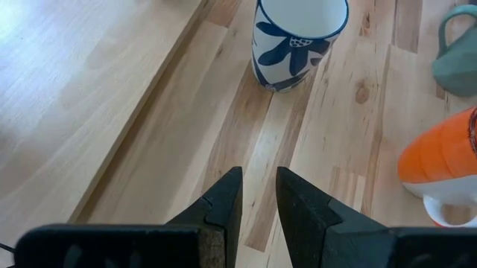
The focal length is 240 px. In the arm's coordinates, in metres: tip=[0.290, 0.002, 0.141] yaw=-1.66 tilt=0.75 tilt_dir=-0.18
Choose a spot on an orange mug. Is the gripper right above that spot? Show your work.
Orange mug: at (437, 160)
Going straight down, the gripper lands at: (237, 211)
Offset right in the picture ≈ 0.176 m
Offset up in the picture ≈ 0.039 m
Picture right, in the arm's axes = (cos(yaw), sin(yaw)) = (cos(-1.66), sin(-1.66)) = (-0.089, -0.996)
Picture up, in the arm's axes = (-sin(yaw), cos(yaw)) = (0.996, -0.089)
Move = offset right × picture right + offset up × picture up = 0.176 × (-0.089, -0.996) + 0.039 × (0.996, -0.089) = (0.023, -0.179) m
New position = tip + move = (0.290, 0.002) + (0.023, -0.179) = (0.313, -0.177) m
Length of the move = √(0.023² + (-0.179)²) = 0.180 m
Lined up (within 0.02 m)? 0.180 ≥ 0.02, so no
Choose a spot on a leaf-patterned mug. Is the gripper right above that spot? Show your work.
Leaf-patterned mug: at (299, 25)
Going straight down, the gripper lands at: (237, 211)
Offset right in the picture ≈ 0.044 m
Offset up in the picture ≈ 0.143 m
Picture right, in the arm's axes = (cos(yaw), sin(yaw)) = (cos(-1.66), sin(-1.66)) = (-0.089, -0.996)
Picture up, in the arm's axes = (-sin(yaw), cos(yaw)) = (0.996, -0.089)
Move = offset right × picture right + offset up × picture up = 0.044 × (-0.089, -0.996) + 0.143 × (0.996, -0.089) = (0.139, -0.057) m
New position = tip + move = (0.290, 0.002) + (0.139, -0.057) = (0.429, -0.055) m
Length of the move = √(0.139² + (-0.057)²) = 0.150 m
Lined up (within 0.02 m)? 0.150 ≥ 0.02, so no
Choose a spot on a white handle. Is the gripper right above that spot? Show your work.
White handle: at (433, 205)
Going straight down, the gripper lands at: (237, 211)
Offset right in the picture ≈ 0.188 m
Offset up in the picture ≈ 0.004 m
Picture right, in the arm's axes = (cos(yaw), sin(yaw)) = (cos(-1.66), sin(-1.66)) = (-0.089, -0.996)
Picture up, in the arm's axes = (-sin(yaw), cos(yaw)) = (0.996, -0.089)
Move = offset right × picture right + offset up × picture up = 0.188 × (-0.089, -0.996) + 0.004 × (0.996, -0.089) = (-0.013, -0.188) m
New position = tip + move = (0.290, 0.002) + (-0.013, -0.188) = (0.277, -0.186) m
Length of the move = √((-0.013)² + (-0.188)²) = 0.188 m
Lined up (within 0.02 m)? 0.188 ≥ 0.02, so no
